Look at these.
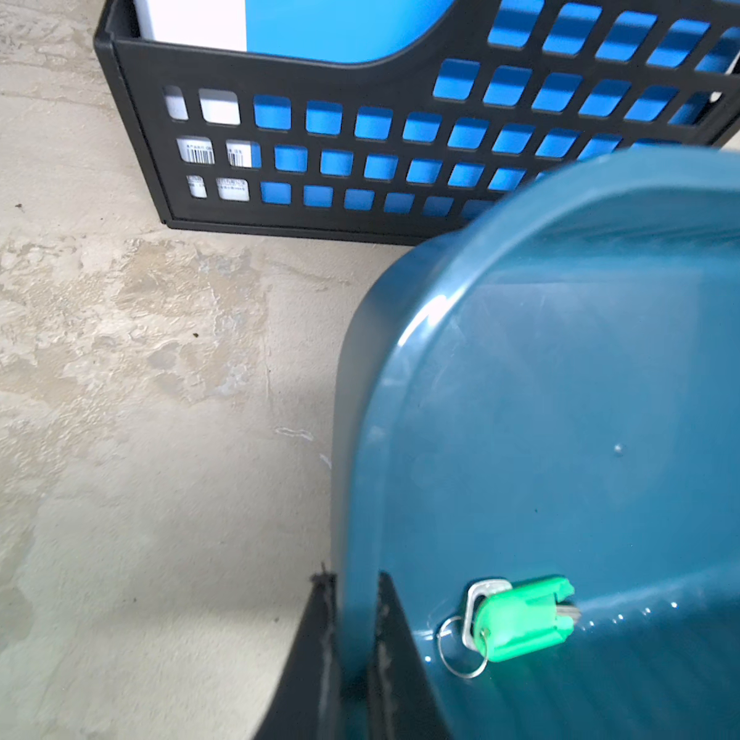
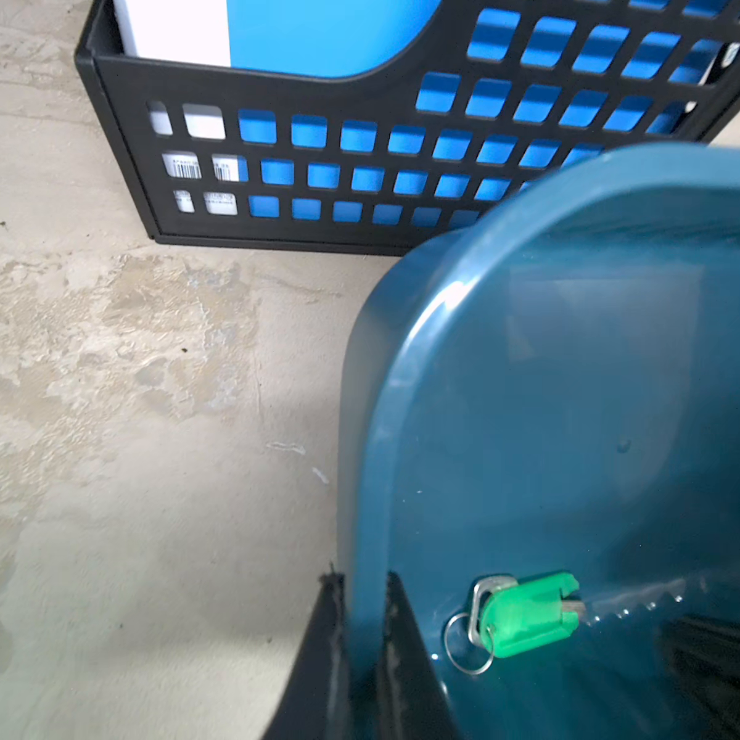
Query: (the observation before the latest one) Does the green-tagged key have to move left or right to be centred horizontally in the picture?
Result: left
